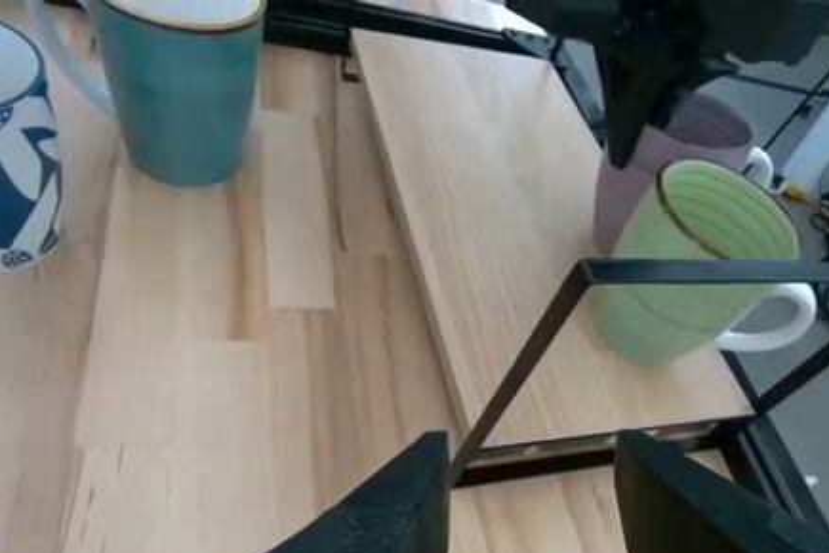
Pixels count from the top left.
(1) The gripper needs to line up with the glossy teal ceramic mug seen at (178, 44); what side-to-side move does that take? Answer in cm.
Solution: 17.7 centimeters left.
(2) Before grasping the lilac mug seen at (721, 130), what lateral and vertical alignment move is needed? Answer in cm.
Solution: 14.4 centimeters right and 4.8 centimeters up.
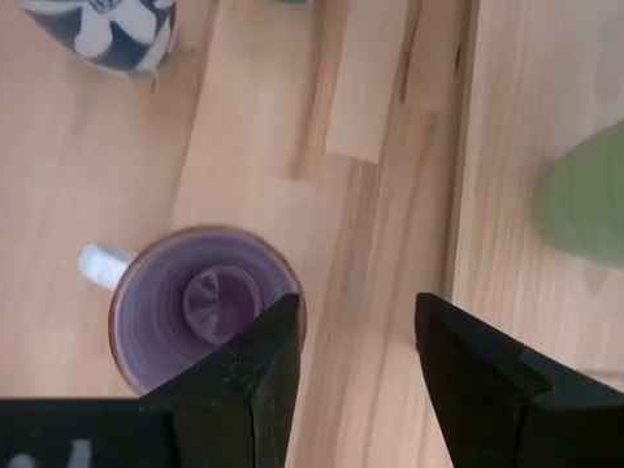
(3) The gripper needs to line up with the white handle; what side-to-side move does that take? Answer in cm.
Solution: 11.3 centimeters left.
